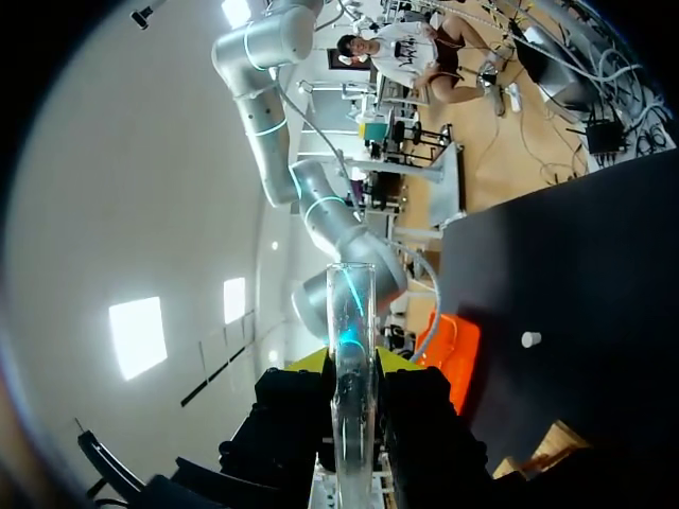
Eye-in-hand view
In camera coordinates, the surface at (234, 314) has a depth of 2.9 meters.
In camera coordinates, the surface at (186, 164) has a depth of 1.6 meters.
In camera coordinates, the surface at (344, 104) has a depth of 4.7 meters.
